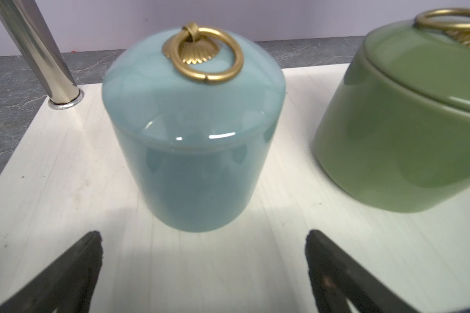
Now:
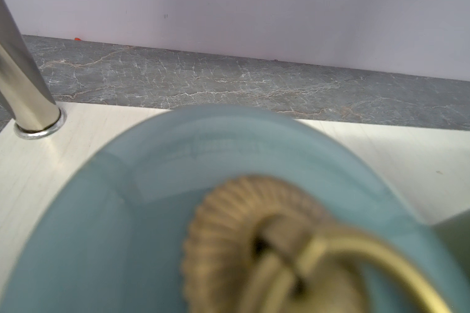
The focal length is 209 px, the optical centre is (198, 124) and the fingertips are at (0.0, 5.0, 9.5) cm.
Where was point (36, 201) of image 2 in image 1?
[77, 140]
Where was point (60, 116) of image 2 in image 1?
[79, 93]
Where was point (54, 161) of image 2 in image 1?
[82, 118]
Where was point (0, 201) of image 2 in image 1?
[52, 143]
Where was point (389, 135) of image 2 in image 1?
[325, 71]
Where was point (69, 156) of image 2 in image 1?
[92, 113]
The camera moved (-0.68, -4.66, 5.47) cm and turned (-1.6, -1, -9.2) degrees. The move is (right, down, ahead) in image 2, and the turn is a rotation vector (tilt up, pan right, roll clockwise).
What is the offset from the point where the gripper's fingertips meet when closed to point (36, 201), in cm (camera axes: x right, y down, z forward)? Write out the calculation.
In image 1: (77, 140)
Lens distortion: small
Corrected for the turn = (77, 140) rotated by (1.6, 1, 9.2) degrees = (81, 115)
Parallax in y = 115 - 201 = -86 px
Pixels from centre = 115 - 124 = -9 px
Depth = (focal length * move down - pixels from centre * move ahead) / parallax = (209 * (-4.66) - (-9) * 5.47) / (-86) = (-973.94 - (-49.23)) / (-86) = -924.71 / (-86) = 10.8 cm
Right of the camera ≈ -8.4 cm
Down from the camera ≈ 3.7 cm
From the fingertips = (right, down, depth) - fingertips = (-8.4, 3.7, 10.8) - (0.0, 5.0, 9.5) = (-8.4, -1.3, 1.3) cm
Between the fingers? no
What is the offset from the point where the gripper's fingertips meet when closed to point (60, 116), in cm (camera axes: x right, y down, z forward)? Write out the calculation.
In image 1: (79, 93)
Lens distortion: small
Corrected for the turn = (79, 93) rotated by (1.6, 1, 9.2) degrees = (90, 69)
Parallax in y = 69 - 116 = -47 px
Pixels from centre = 69 - 124 = -55 px
Depth = (focal length * move down - pixels from centre * move ahead) / parallax = (209 * (-4.66) - (-55) * 5.47) / (-47) = (-973.94 - (-300.85)) / (-47) = -673.09 / (-47) = 14.3 cm
Right of the camera = (x - centre x) * depth / focal length = (60 - 198) * 14.3 / 209 = -9.4 cm
Down from the camera = (y - centre y) * depth / focal length = (116 - 124) * 14.3 / 209 = -0.5 cm
From the fingertips = (right, down, depth) - fingertips = (-9.4, -0.5, 14.3) - (0.0, 5.0, 9.5) = (-9.4, -5.5, 4.8) cm
Between the fingers? no
